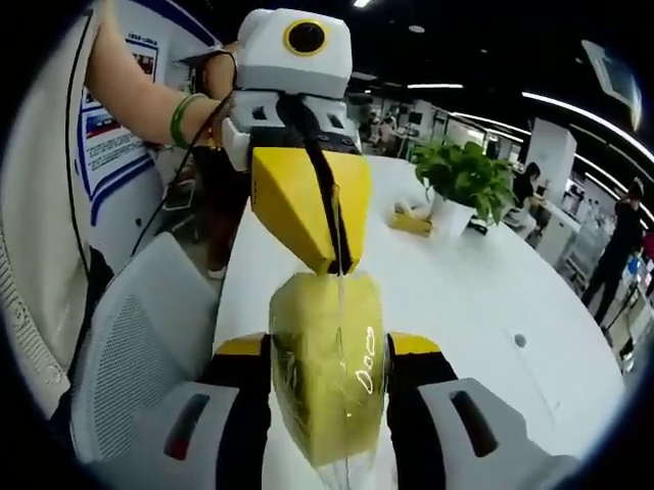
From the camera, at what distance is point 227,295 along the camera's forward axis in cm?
37.6

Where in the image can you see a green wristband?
(178, 117)

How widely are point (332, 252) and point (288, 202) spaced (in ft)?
0.07

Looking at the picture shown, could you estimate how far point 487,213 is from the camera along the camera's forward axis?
51.7 centimetres

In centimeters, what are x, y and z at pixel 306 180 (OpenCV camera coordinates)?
(-0.8, -2.1, 7.0)

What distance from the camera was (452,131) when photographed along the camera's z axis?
15.077 ft

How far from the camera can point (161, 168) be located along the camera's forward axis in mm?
1611

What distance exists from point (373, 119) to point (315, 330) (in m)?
6.04

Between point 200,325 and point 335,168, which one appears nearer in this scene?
point 335,168

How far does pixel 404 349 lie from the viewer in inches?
3.31

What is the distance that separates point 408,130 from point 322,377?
5858 millimetres

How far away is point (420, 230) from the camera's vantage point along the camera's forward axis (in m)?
0.63

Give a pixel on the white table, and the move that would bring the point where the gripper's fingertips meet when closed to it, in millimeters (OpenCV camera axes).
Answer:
(479, 295), offset (361, 78, 298)

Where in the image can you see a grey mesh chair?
(134, 348)

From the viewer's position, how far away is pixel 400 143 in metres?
4.76

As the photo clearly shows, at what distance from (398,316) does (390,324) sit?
0.02m

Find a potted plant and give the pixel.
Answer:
(462, 189)

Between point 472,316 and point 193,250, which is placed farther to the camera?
point 193,250

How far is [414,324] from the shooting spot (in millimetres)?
360

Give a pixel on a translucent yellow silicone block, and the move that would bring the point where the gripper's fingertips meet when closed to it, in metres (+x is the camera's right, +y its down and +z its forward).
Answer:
(327, 373), offset (-0.012, -0.007, -0.059)

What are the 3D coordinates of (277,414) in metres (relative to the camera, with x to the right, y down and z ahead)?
(-0.067, 0.228, 0.209)
